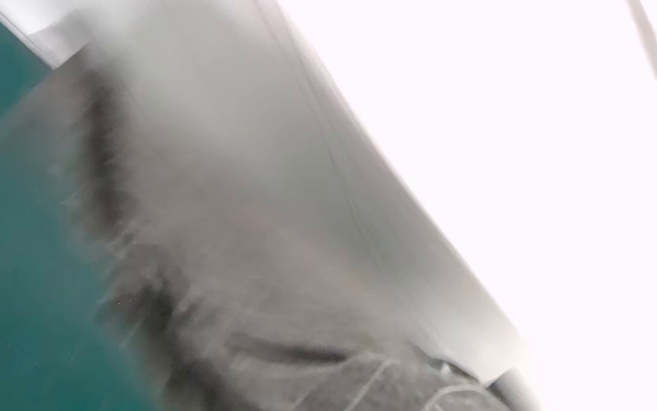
Let me know the depth of the surface at column 556, row 309. Round it.
Answer: roughly 68 cm
Verify: the surface at column 415, row 53 has smaller depth from the camera than the surface at column 512, row 217. Return a boolean.
Answer: true
Find the real distance, not the image one, between the surface at column 491, row 128 and the surface at column 299, row 122. Round it.
Answer: roughly 21 cm
Work out how far the surface at column 344, row 69 is from the surface at column 512, row 217. Round it.
Answer: roughly 28 cm
How far into the scene is the surface at column 344, row 69, counting from the camera? Round it.
Answer: roughly 48 cm
Camera-to-surface at column 46, row 312 range? Round it.
Answer: roughly 50 cm
